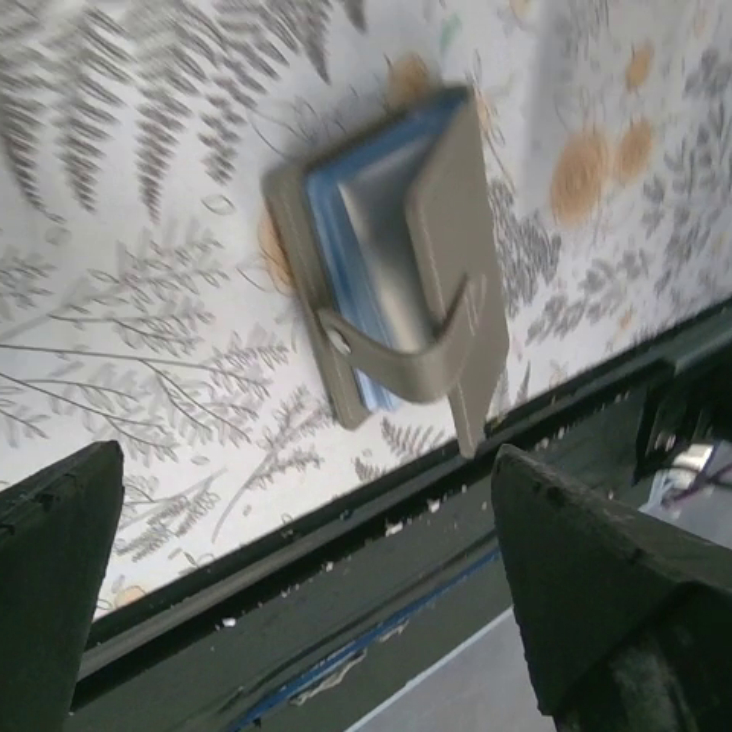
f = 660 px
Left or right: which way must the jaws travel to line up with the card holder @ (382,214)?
right
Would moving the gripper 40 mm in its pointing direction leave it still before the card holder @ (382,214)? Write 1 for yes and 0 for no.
1
